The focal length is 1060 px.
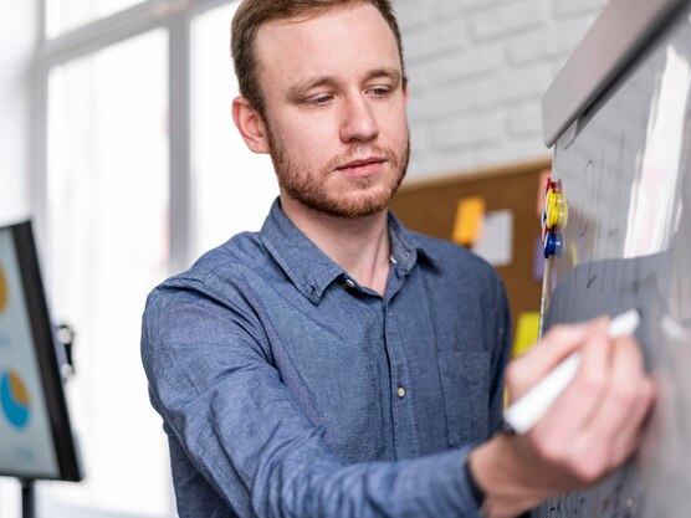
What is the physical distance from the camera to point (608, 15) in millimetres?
709

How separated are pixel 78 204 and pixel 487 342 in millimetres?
3116

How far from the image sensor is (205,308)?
1.04 m

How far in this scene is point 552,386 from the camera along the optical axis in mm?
541

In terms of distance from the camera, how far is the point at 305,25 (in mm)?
1196

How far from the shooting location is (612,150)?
72 cm

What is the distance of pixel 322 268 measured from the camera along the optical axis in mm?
1224

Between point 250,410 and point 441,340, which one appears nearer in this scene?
point 250,410

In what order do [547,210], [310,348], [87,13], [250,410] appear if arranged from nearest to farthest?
[250,410] < [547,210] < [310,348] < [87,13]

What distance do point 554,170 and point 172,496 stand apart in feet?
8.85

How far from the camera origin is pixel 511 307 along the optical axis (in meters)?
2.21

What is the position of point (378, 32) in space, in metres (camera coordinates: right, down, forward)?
(0.04, -0.26, 1.21)

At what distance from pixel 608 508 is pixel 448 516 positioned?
11cm

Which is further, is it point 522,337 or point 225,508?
point 522,337

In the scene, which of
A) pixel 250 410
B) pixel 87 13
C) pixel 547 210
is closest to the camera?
pixel 250 410

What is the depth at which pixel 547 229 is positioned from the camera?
0.98 m

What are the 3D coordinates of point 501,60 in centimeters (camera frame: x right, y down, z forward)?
(33, -43, 228)

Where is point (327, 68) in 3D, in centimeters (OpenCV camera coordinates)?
(-2, -21, 116)

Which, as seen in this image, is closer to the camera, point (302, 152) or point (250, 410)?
point (250, 410)

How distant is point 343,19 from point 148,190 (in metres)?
2.71

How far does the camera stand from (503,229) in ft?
7.25

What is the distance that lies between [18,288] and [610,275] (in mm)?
1076

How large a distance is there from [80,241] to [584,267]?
3.64 meters
